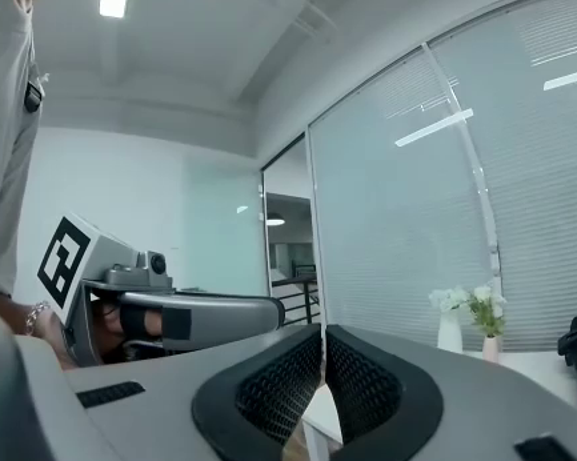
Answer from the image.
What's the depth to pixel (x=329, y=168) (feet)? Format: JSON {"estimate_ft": 4.8}
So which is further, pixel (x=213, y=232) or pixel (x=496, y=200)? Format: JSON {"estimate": "pixel (x=213, y=232)"}
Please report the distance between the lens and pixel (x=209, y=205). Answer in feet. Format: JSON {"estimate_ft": 7.0}
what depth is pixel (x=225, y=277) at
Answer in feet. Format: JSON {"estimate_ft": 6.9}
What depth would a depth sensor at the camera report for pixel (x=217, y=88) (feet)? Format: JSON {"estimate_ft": 8.0}
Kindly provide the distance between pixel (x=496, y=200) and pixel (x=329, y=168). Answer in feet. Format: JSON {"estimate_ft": 3.7}
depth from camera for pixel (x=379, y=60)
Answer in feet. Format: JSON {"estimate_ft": 3.5}
